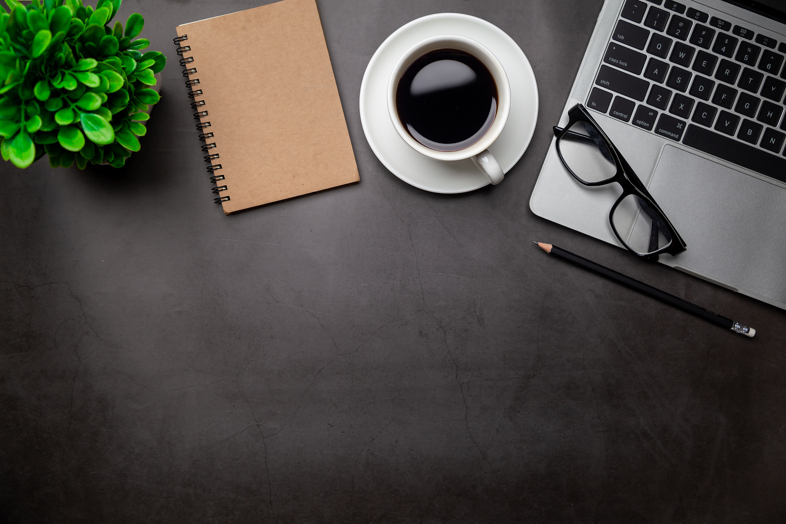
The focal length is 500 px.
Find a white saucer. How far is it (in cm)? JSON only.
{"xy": [423, 163], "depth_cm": 38.1}
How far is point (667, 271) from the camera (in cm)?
40.8
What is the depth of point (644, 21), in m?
0.380
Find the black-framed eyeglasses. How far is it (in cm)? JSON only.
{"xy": [609, 170], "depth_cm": 39.0}
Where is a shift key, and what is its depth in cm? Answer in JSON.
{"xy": [622, 83], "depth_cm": 38.2}
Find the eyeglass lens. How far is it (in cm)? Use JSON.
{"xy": [587, 153], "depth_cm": 39.0}
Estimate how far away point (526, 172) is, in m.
0.400
